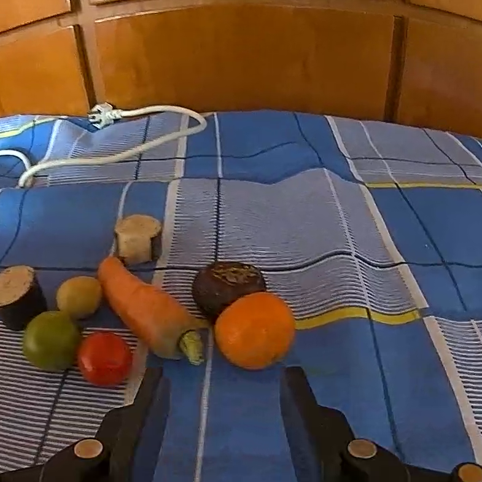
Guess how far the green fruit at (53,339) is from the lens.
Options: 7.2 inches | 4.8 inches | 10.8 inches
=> 7.2 inches
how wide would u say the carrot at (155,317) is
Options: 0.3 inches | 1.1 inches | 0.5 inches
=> 1.1 inches
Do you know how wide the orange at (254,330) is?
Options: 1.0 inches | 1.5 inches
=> 1.5 inches
